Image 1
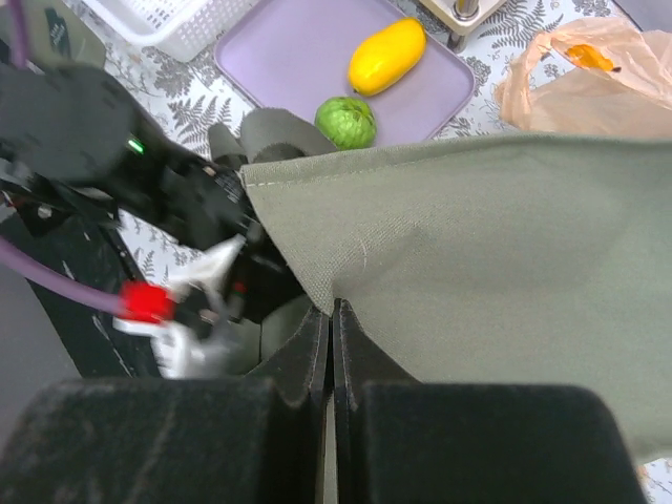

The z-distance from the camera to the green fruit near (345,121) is 18.1 inches.
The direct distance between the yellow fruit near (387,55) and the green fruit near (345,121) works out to 4.0 inches.
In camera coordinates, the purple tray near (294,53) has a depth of 21.9 inches.
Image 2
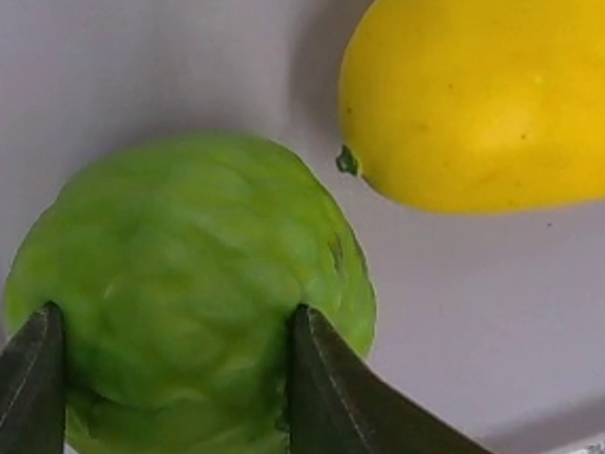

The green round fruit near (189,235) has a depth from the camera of 5.5 inches.
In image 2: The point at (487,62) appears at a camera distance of 6.4 inches.
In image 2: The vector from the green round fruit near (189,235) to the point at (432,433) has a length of 2.4 inches.
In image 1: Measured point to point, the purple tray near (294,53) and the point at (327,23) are 2.4 inches apart.
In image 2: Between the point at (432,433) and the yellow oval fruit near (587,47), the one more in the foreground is the point at (432,433).
